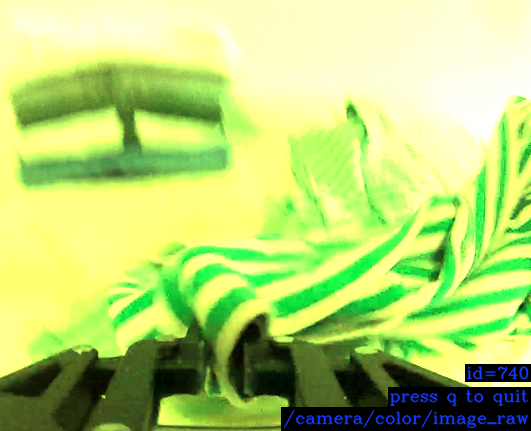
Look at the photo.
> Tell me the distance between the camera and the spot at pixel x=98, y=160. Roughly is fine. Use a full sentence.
The distance from the camera to the spot at pixel x=98, y=160 comes out to 36cm.
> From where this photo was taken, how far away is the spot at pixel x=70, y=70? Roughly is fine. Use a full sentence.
The distance from the camera to the spot at pixel x=70, y=70 is 29cm.
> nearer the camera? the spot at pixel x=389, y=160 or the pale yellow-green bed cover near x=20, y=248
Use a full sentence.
Looking at the spot at pixel x=389, y=160 and the pale yellow-green bed cover near x=20, y=248, what sits nearer the lens is the pale yellow-green bed cover near x=20, y=248.
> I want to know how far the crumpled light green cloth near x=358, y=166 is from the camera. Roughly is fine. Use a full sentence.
The depth at the crumpled light green cloth near x=358, y=166 is 40cm.
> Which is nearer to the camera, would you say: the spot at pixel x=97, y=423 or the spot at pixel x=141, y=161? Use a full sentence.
Of the spot at pixel x=97, y=423 and the spot at pixel x=141, y=161, the shallower in depth is the spot at pixel x=97, y=423.
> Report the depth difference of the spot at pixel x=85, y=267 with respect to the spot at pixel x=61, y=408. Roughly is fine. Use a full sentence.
The distance from the camera to the spot at pixel x=85, y=267 exceeds that to the spot at pixel x=61, y=408 by 24cm.
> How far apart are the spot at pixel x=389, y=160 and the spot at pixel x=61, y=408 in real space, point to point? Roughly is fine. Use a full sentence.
The spot at pixel x=61, y=408 lies at a distance from the spot at pixel x=389, y=160 of about 42cm.
